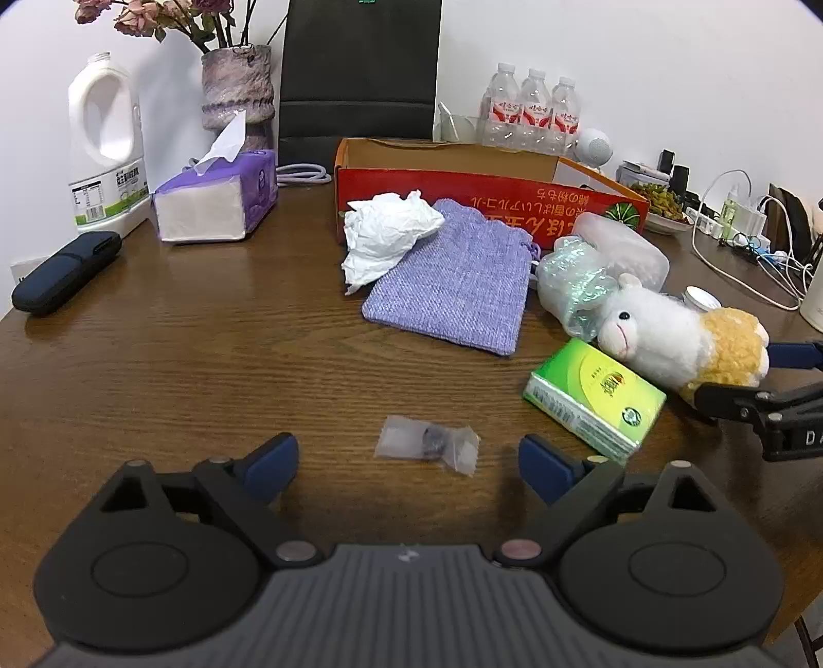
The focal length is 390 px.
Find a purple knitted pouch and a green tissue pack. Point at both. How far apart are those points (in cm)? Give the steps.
Purple knitted pouch: pixel (458, 278), depth ≈ 25.2 cm
Green tissue pack: pixel (594, 399), depth ≈ 17.0 cm
Difference in the image plane ≈ 9.1 cm
Depth difference = 25.2 - 17.0 = 8.2 cm
Straight-line distance = sqrt(difference in the image plane^2 + depth difference^2) = sqrt(9.1^2 + 8.2^2) = 12.2 cm
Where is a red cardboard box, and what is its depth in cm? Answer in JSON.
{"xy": [479, 198], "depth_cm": 32.4}
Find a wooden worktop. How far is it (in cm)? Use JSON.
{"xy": [180, 350], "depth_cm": 20.8}
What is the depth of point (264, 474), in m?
0.110
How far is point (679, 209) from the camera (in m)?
0.495
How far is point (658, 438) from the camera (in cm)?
17.5
